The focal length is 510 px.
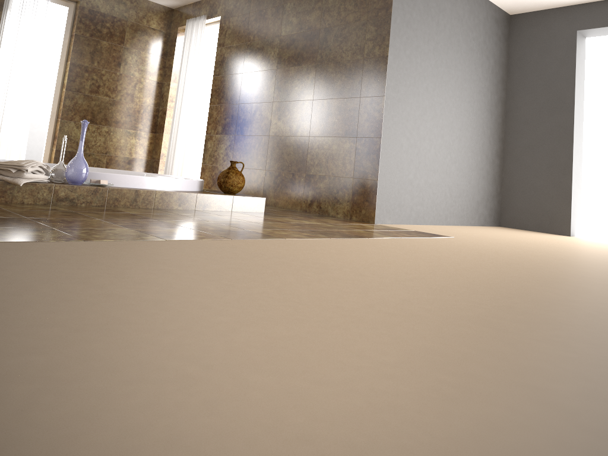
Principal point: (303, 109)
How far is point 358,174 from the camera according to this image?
442 cm

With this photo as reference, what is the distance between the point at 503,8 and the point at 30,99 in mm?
5555

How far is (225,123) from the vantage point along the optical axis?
19.5 feet

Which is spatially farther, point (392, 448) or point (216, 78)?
point (216, 78)

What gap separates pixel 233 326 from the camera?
1023 millimetres

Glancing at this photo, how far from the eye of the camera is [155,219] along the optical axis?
2.81m

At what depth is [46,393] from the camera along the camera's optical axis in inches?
25.8

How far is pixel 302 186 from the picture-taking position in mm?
4881

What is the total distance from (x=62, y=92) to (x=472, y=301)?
5.93m

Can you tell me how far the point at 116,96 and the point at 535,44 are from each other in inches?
204

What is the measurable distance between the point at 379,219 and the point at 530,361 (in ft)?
10.8

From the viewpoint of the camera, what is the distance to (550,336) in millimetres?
1193

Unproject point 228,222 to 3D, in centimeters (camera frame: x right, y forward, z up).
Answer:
(-45, 310, -68)

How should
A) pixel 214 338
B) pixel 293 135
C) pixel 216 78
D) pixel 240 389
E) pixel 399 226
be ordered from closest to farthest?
pixel 240 389 → pixel 214 338 → pixel 399 226 → pixel 293 135 → pixel 216 78

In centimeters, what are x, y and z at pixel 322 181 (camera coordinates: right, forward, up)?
(17, 471, -65)

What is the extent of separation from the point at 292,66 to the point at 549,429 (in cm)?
468

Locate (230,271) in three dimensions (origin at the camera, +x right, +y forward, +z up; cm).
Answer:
(-23, 159, -50)

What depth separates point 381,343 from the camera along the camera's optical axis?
1010 mm

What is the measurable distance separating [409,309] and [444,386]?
0.52 m

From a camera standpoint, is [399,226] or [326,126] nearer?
[399,226]

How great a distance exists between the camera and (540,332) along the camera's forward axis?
123 cm

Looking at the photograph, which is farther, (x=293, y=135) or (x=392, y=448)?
(x=293, y=135)

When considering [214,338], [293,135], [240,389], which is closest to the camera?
[240,389]
